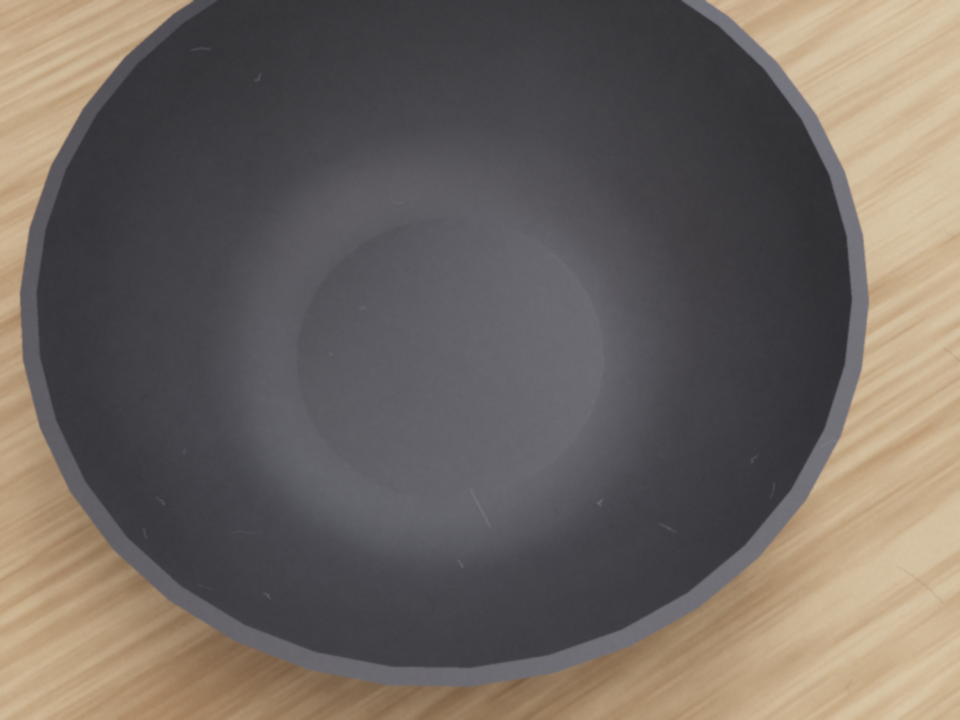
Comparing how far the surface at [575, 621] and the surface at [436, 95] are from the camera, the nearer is the surface at [575, 621].
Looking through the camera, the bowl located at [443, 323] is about 0.319 metres away.
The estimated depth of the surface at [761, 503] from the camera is 0.269 metres.
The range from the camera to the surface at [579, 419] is 0.311 metres.
